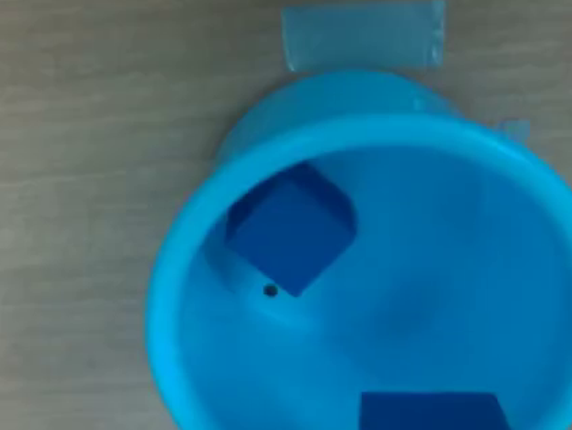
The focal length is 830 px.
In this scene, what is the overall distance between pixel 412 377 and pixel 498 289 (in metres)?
0.035

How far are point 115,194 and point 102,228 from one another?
0.012 meters

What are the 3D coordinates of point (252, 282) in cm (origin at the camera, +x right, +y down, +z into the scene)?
(-1.0, 2.1, 25.1)

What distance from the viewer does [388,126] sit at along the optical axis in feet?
0.532

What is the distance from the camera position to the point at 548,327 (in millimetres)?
195

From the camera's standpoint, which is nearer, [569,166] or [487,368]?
[487,368]

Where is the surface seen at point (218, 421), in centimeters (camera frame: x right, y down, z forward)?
(-1.6, 4.8, 19.3)

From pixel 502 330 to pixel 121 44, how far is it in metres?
0.128

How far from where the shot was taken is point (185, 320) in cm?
18.8

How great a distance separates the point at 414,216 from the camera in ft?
0.798

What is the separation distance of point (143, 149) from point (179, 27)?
3.7cm

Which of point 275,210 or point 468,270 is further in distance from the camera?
point 468,270

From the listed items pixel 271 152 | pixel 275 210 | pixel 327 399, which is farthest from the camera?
pixel 327 399

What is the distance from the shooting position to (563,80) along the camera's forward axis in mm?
235

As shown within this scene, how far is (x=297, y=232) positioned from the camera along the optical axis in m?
0.214

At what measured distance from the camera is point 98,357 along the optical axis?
268mm

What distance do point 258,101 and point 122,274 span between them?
2.76 inches

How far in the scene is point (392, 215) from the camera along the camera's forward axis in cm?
24.4

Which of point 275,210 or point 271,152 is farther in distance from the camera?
point 275,210

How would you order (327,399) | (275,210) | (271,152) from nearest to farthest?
(271,152)
(275,210)
(327,399)

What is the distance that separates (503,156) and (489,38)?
0.077 m

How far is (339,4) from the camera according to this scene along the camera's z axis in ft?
0.738

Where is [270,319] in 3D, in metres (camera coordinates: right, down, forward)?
(-0.005, 0.032, 0.256)
